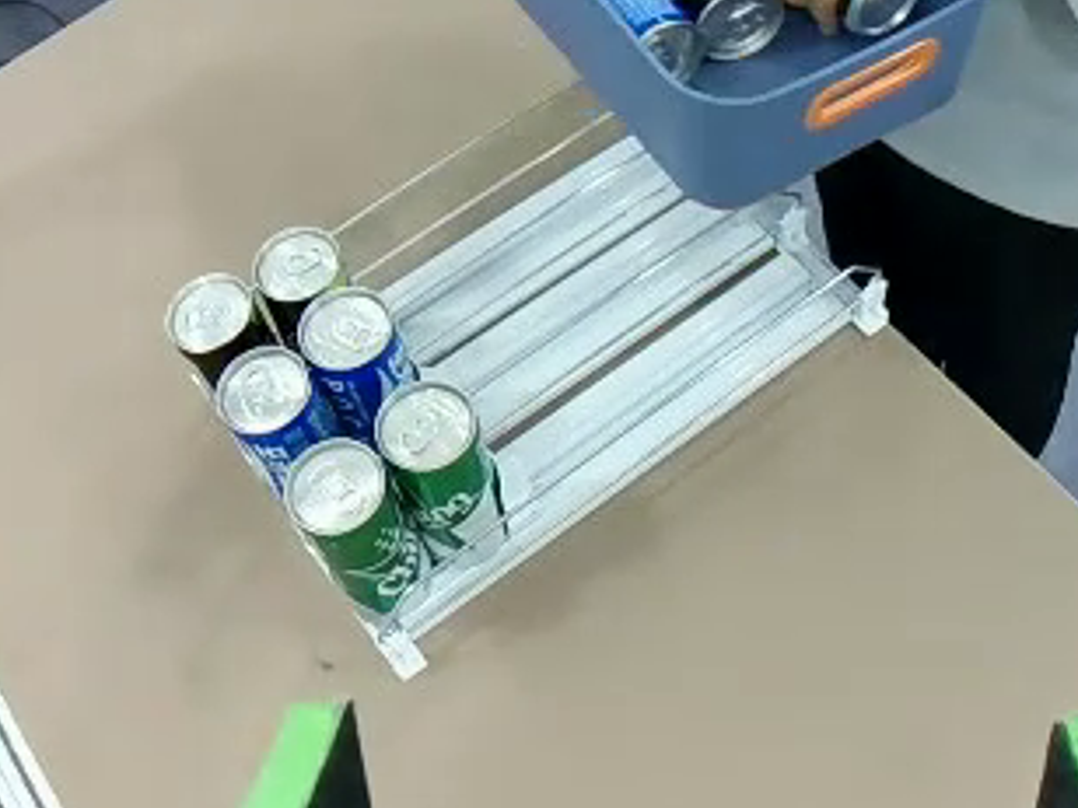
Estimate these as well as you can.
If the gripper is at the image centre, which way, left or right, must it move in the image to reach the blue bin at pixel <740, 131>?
Right
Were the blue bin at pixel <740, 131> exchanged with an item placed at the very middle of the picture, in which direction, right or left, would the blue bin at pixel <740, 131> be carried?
Left
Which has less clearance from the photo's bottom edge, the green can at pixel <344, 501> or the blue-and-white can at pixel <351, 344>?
The green can
